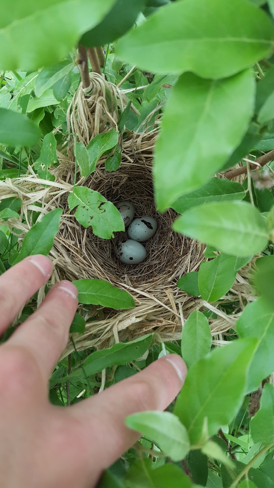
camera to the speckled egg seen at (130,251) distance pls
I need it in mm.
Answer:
~393 millimeters
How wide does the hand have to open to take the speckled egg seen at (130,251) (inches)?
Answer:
~0.9 inches
